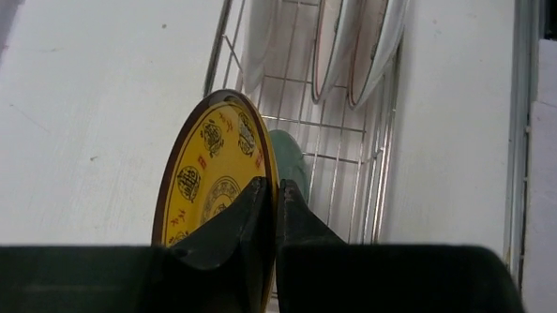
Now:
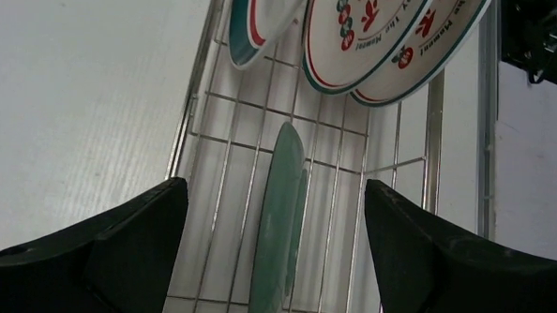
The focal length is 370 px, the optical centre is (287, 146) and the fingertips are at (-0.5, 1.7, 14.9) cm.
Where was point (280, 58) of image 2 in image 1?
[289, 76]
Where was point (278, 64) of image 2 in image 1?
[288, 81]
